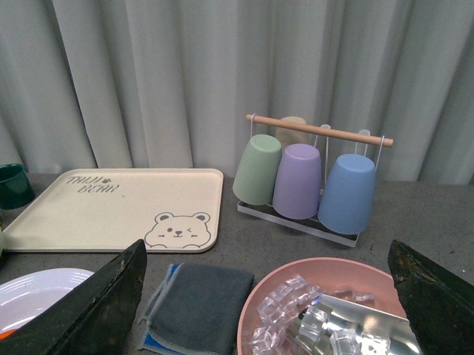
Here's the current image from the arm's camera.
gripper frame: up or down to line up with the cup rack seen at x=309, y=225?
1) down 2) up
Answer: 1) down
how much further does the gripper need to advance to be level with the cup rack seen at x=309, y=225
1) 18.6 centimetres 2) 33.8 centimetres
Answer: 2) 33.8 centimetres
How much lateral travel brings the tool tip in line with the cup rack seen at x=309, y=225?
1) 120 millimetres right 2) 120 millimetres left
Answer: 1) 120 millimetres right
